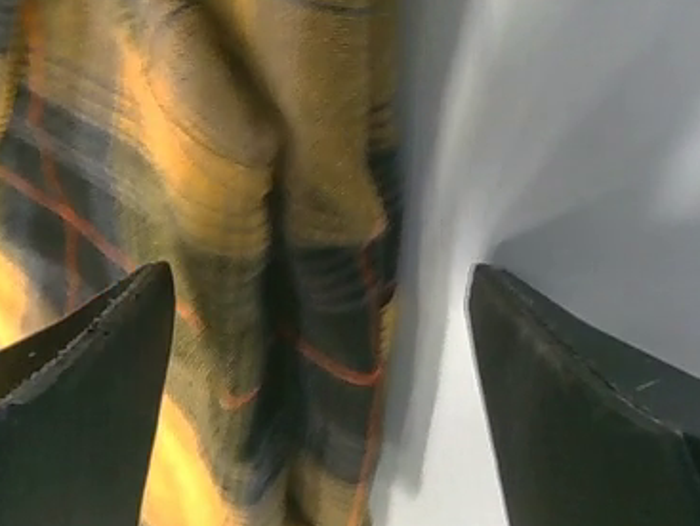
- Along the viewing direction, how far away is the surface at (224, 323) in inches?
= 6.6
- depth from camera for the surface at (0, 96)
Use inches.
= 7.0
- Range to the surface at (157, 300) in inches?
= 5.4
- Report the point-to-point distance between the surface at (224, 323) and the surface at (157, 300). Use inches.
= 1.3
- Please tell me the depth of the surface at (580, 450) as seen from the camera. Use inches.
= 3.6
